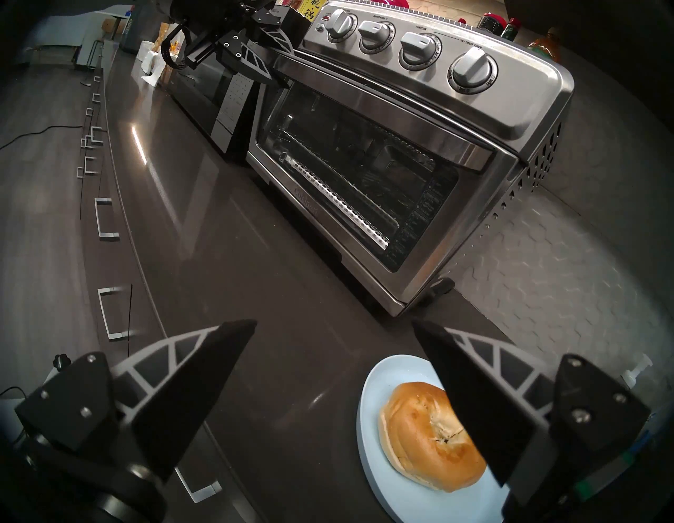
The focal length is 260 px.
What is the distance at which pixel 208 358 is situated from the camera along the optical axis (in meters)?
0.081

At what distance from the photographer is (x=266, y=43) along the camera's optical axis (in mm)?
288

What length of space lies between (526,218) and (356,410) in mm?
531

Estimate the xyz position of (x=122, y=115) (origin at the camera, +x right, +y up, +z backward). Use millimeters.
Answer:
(-421, 279, -426)

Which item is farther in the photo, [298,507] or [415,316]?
[415,316]

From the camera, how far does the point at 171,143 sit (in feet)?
1.436

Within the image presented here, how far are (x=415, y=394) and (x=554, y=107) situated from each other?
284 millimetres

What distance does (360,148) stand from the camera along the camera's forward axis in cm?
31.8

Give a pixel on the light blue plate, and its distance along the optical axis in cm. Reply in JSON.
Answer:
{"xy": [372, 452], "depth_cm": 17.8}

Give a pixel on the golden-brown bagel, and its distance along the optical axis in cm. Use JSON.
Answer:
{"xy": [426, 434], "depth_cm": 17.3}

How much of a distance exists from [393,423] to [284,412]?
0.275 ft

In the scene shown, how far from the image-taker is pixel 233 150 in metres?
0.486

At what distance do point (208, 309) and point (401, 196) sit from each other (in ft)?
0.753

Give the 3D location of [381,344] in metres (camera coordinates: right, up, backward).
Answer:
(0.056, -0.105, -0.297)

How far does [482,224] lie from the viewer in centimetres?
26.0

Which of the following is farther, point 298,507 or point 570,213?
point 570,213

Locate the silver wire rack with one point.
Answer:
[339,205]

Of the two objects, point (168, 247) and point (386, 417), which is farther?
point (168, 247)

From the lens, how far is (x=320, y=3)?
566mm

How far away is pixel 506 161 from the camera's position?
0.211m
